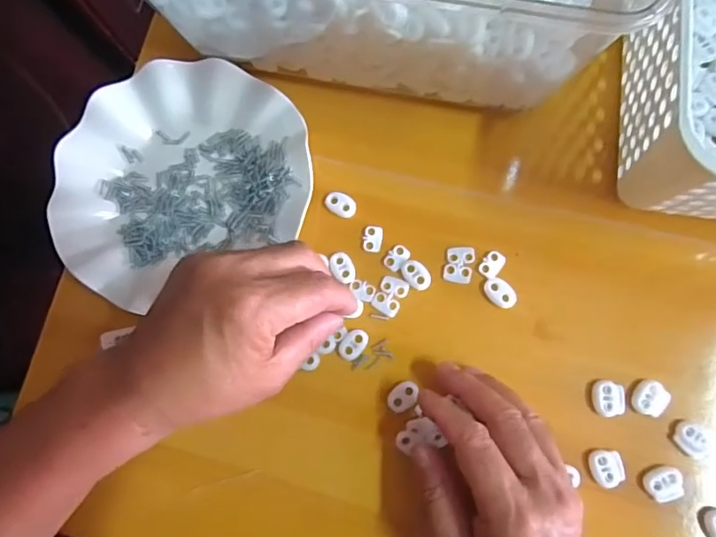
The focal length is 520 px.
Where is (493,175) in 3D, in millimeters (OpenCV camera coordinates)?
(96, -66, 376)

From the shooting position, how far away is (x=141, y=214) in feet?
1.243

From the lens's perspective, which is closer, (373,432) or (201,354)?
(201,354)

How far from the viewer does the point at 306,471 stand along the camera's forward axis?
0.344m

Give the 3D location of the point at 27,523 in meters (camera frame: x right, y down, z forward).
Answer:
(-0.168, 0.130, 0.260)

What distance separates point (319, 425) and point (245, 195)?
0.550 ft

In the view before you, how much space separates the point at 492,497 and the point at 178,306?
0.186 m

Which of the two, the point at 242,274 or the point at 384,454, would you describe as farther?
the point at 384,454

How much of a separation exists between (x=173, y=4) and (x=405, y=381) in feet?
0.957

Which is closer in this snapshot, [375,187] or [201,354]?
[201,354]

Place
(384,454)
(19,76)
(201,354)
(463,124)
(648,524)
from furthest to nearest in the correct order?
(19,76), (648,524), (463,124), (384,454), (201,354)

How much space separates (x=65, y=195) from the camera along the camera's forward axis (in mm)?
368

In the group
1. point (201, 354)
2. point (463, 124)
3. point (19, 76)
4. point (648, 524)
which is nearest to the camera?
point (201, 354)

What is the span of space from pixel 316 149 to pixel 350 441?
20.7 cm

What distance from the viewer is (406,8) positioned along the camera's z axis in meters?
0.290

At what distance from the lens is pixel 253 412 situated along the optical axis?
13.76 inches

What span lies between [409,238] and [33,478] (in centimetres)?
26.1

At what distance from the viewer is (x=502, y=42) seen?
30.2 cm

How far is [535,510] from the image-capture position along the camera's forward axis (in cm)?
26.8

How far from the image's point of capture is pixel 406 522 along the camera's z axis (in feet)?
1.098

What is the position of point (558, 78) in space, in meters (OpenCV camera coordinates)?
(0.119, -0.113, 0.317)

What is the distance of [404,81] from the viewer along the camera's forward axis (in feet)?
1.180

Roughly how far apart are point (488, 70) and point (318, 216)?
0.477ft
